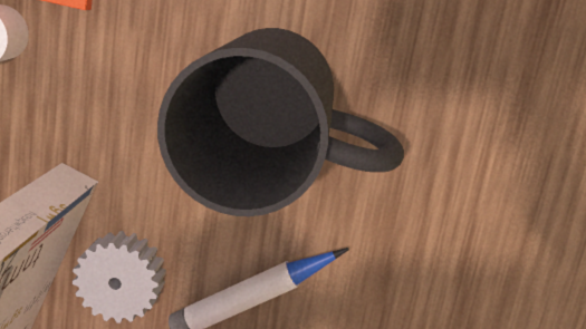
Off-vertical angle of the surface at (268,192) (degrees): 0
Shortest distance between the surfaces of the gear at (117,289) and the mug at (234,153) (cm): 8.4
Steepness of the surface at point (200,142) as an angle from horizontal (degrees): 90
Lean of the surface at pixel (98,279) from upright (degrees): 90
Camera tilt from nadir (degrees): 16
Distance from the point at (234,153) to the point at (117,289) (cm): 11.6
